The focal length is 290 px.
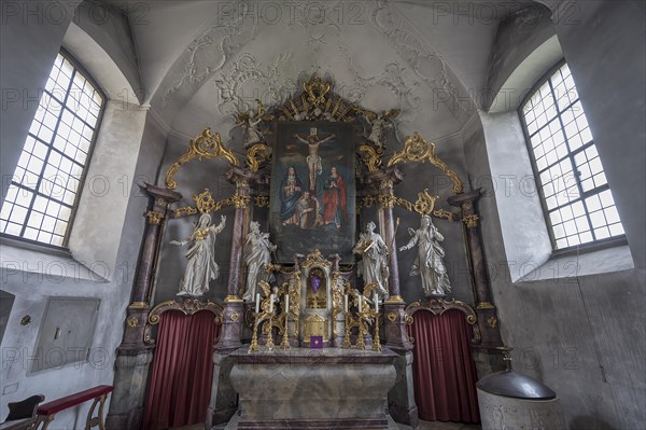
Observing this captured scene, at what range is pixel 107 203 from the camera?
20.6ft

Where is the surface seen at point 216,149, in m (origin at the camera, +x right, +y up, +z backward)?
(-2.75, 1.70, -7.58)

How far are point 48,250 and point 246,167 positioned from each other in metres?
4.41

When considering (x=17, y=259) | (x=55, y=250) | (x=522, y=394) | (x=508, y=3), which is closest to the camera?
(x=522, y=394)

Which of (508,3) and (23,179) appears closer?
(23,179)

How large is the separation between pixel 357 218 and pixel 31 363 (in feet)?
22.6

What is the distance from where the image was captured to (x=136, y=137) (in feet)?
22.7

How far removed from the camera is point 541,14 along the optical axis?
6004 mm

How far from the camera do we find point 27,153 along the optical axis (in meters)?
5.20

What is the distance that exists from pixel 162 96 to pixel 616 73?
8.93 m

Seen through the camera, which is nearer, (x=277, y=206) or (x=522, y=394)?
(x=522, y=394)

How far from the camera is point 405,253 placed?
25.9 feet

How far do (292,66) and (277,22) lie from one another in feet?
3.90

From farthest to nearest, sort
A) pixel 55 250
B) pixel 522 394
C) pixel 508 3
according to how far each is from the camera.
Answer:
pixel 508 3, pixel 55 250, pixel 522 394

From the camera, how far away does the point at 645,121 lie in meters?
3.53

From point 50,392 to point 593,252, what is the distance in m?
9.14

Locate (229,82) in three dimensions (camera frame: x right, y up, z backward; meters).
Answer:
(-2.72, 3.86, -8.52)

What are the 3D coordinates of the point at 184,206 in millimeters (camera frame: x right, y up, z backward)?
(-3662, 228, -7730)

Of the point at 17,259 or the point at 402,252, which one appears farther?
the point at 402,252

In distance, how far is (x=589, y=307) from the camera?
440cm

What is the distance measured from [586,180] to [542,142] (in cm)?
141

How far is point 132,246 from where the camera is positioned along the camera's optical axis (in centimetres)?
652

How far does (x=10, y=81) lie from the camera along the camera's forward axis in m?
3.86
